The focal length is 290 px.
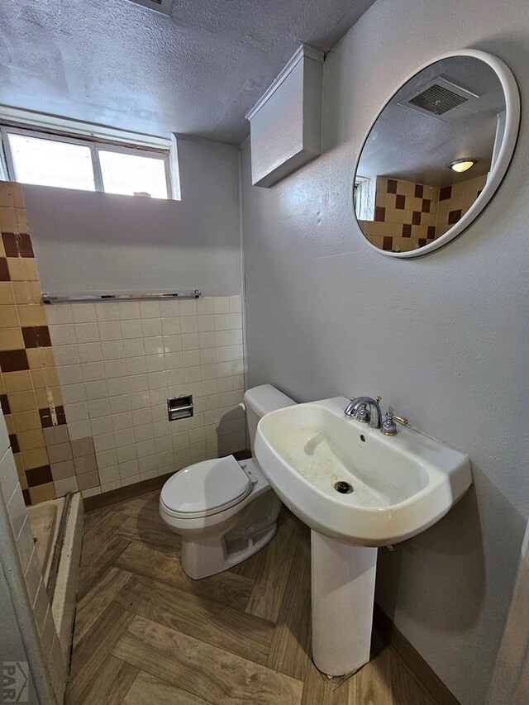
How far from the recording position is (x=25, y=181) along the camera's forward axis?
1488 mm

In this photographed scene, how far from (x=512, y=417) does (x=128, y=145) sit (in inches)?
85.0

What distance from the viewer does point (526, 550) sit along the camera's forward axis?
610 millimetres

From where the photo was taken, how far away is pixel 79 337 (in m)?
1.58

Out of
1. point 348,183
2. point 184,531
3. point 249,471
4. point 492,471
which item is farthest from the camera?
point 249,471

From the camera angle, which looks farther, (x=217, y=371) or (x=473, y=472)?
(x=217, y=371)

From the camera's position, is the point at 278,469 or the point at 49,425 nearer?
the point at 278,469

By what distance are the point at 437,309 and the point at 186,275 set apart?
4.64 feet

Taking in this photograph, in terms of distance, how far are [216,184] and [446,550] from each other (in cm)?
203

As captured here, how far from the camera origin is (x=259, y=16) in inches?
36.3

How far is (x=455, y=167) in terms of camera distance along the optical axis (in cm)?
74

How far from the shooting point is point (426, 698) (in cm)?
94

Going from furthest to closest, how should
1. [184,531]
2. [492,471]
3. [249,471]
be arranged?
[249,471] → [184,531] → [492,471]

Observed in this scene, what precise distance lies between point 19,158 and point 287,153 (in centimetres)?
141

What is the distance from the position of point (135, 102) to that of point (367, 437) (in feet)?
5.69

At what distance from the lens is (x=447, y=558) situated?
864 millimetres

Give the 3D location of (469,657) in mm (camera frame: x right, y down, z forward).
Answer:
(582, 867, 833)

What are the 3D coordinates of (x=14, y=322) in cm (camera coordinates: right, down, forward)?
(-122, -15, 143)

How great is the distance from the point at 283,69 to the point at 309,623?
2.18 metres

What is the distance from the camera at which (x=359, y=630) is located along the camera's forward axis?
95 centimetres

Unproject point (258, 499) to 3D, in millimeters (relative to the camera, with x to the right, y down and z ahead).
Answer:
(-32, 771, 1534)

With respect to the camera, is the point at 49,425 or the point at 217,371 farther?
the point at 217,371

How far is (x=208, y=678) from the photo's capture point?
1002 millimetres
